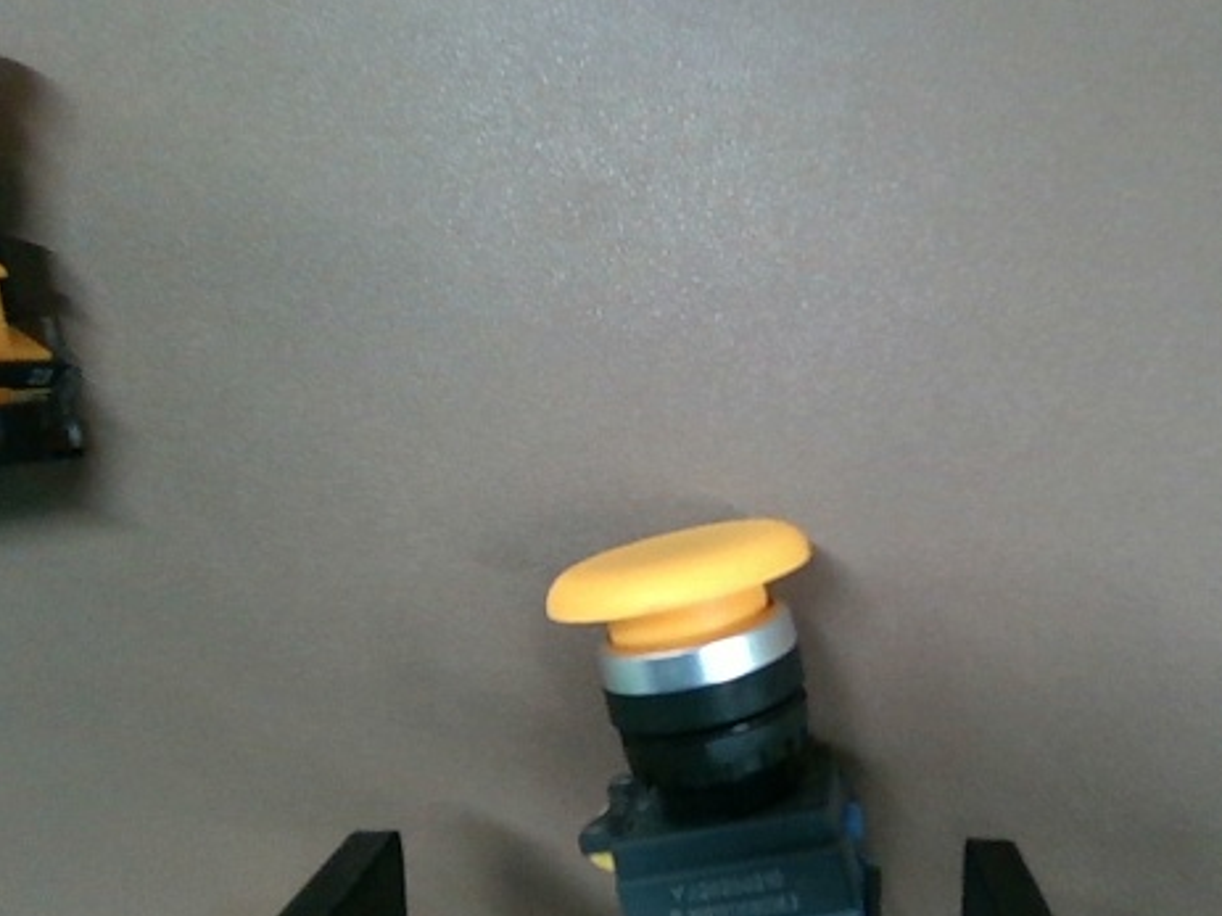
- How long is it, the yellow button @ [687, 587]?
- Looks like 3.7 cm.
